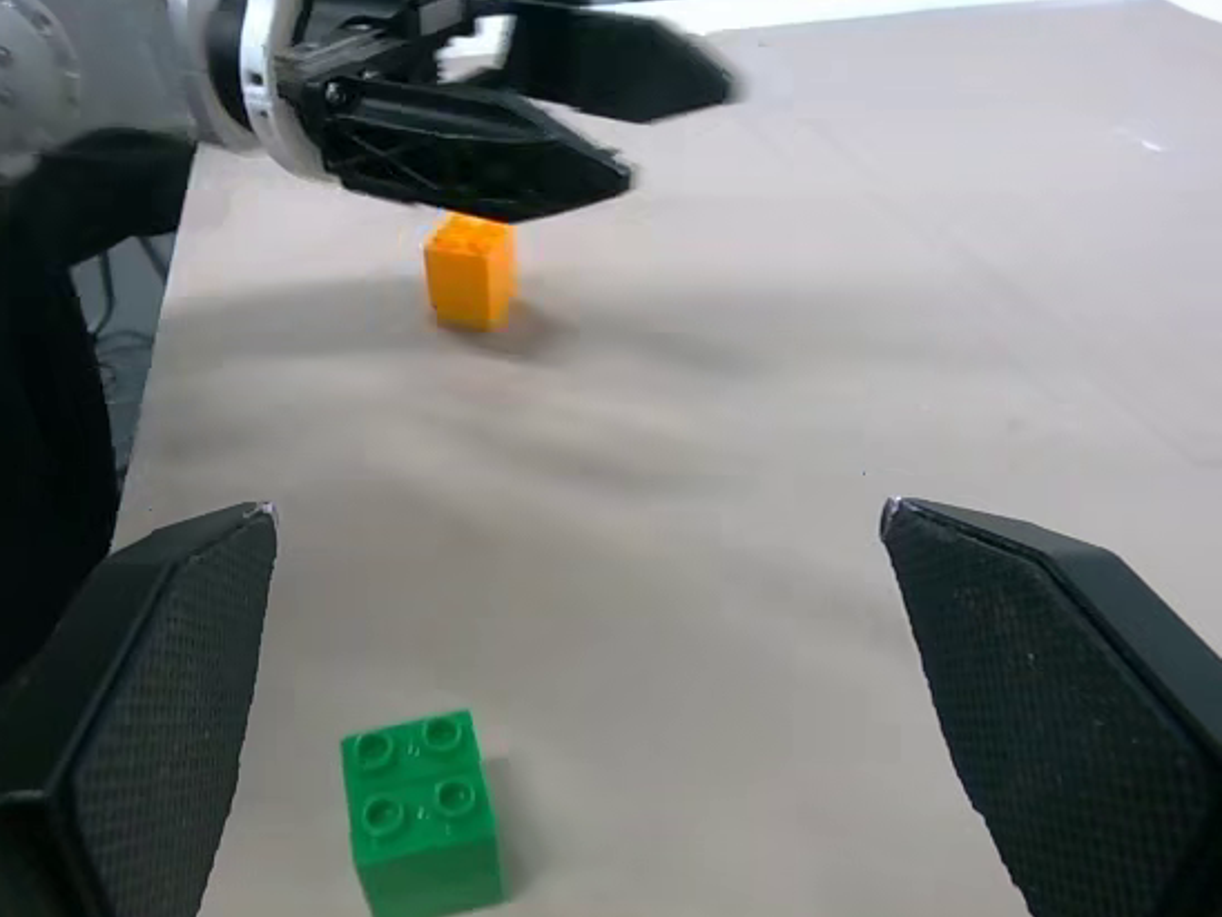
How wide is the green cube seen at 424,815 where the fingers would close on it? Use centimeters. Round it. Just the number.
3
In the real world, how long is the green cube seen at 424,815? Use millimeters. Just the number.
44
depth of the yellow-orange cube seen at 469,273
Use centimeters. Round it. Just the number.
36
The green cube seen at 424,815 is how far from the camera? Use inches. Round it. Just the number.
7
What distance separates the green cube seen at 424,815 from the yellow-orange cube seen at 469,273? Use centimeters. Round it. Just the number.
23
